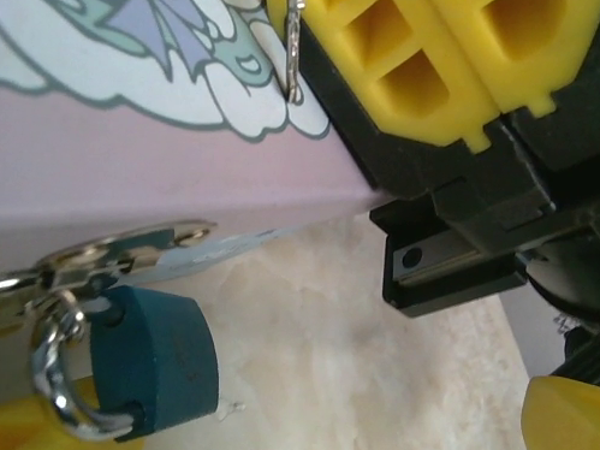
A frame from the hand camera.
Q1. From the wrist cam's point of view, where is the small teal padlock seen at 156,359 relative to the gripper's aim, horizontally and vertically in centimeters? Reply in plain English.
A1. Shift it 2.9 centimeters to the left and 1.9 centimeters up.

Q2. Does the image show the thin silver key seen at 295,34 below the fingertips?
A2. No.

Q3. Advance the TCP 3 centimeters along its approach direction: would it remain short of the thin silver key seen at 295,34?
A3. No.

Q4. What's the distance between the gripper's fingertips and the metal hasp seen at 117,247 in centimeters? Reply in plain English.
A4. Around 5.7 centimeters to the metal hasp seen at 117,247.

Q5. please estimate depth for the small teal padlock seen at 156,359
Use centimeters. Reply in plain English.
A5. Estimated at 7.6 centimeters.

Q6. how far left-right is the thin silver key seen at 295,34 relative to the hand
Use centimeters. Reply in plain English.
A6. Close to 0.7 centimeters to the left.

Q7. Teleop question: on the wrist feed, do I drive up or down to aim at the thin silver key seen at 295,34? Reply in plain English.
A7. That's a move up.

